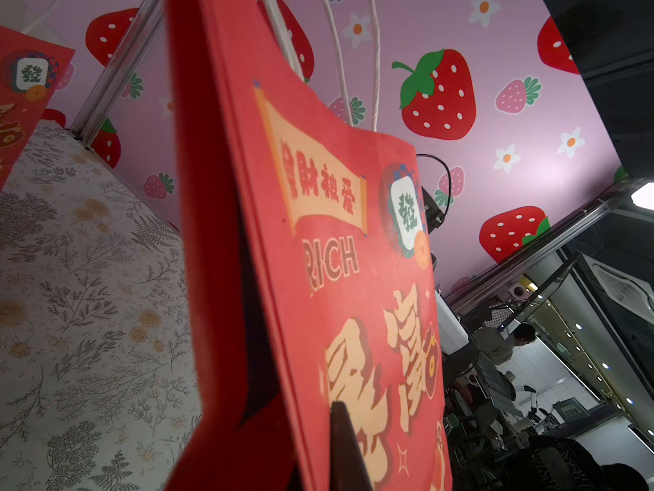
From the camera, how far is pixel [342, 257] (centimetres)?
10.2 centimetres.
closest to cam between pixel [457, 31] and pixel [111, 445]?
Pixel [111, 445].
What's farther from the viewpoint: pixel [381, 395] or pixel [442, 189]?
Pixel [442, 189].
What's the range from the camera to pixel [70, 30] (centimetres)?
54.9 centimetres.
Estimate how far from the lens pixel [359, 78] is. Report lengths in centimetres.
62.7 centimetres.
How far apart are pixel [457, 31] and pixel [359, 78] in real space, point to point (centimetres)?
21.6 centimetres.
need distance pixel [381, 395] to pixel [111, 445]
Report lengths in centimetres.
43.8 centimetres.
